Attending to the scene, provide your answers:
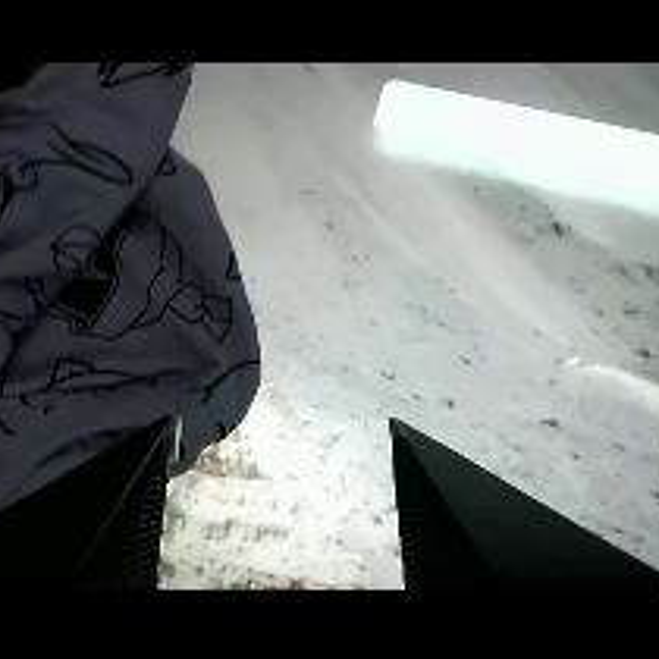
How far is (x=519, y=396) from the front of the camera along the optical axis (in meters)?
0.40

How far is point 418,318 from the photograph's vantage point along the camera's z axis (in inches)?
15.87

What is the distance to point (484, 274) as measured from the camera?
40.5 cm

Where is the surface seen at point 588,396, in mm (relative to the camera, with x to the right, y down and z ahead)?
(137, 36, 394)

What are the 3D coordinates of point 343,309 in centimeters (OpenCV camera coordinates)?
(0.8, -1.1, 40.6)

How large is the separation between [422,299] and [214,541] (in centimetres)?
17.6

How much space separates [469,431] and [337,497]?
3.13 inches

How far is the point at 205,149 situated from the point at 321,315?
120 millimetres

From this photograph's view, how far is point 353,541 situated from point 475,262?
0.17 metres

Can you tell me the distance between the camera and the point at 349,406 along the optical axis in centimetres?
39.5

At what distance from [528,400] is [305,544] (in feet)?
0.47

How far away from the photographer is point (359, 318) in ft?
1.33

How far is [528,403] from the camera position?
394 mm

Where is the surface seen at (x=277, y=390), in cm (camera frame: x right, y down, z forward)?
(-2.9, 3.4, 39.8)

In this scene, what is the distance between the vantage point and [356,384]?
39.8 centimetres

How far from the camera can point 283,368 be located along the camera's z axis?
40.0cm

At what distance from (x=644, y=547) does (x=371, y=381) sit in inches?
6.43

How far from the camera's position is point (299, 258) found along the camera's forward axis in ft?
1.35
